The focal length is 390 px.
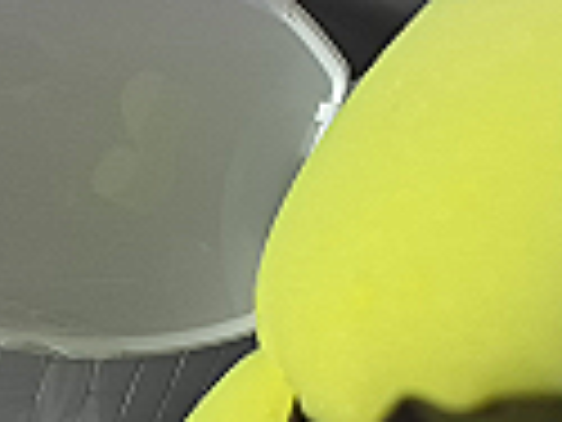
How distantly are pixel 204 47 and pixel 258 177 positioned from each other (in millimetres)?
131

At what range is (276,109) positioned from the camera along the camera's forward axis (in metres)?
0.39

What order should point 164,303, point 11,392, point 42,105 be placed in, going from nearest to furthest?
point 42,105 → point 164,303 → point 11,392

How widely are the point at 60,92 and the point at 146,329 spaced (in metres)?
0.23

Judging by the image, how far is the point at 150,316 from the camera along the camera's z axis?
38.9 cm

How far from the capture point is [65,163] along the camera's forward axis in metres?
0.34

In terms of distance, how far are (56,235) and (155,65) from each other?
0.17 meters

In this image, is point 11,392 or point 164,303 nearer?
point 164,303

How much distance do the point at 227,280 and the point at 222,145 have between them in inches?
5.50

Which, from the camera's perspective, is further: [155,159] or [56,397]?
[56,397]

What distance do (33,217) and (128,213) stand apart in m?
0.07

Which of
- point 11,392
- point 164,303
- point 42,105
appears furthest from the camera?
point 11,392

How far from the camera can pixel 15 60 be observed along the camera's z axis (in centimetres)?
30.8

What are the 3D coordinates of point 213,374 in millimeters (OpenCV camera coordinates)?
(-150, 366, 872)

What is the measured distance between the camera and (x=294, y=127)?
0.40 meters

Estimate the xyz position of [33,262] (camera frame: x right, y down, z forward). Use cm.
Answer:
(-21.4, 4.5, 34.1)

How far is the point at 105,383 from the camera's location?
75.9 cm

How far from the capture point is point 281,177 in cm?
40.7

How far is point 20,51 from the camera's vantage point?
1.008 ft

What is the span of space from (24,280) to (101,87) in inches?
7.07

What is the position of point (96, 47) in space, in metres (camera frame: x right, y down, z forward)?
(-0.151, -0.135, 0.325)

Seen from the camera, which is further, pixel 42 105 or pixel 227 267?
pixel 227 267

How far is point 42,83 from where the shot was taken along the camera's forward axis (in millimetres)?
319
